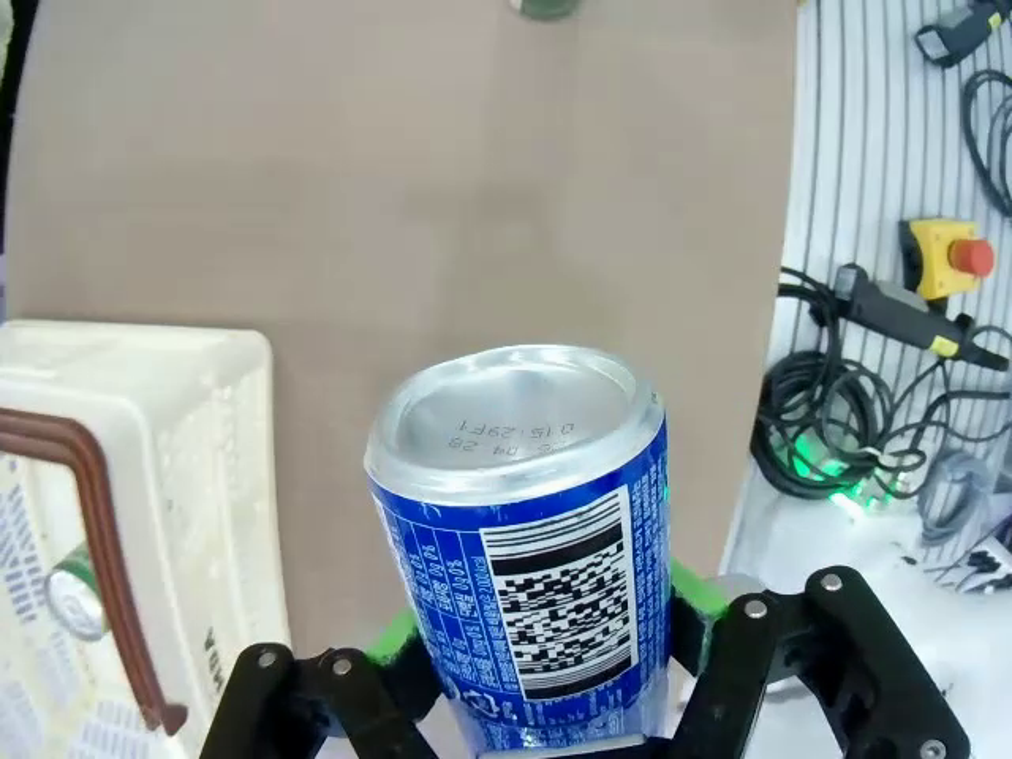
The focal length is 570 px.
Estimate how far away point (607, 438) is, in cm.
8.8
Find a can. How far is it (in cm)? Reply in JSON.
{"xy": [517, 459], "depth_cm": 8.8}
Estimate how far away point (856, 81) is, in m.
0.455
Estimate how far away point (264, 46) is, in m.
0.308
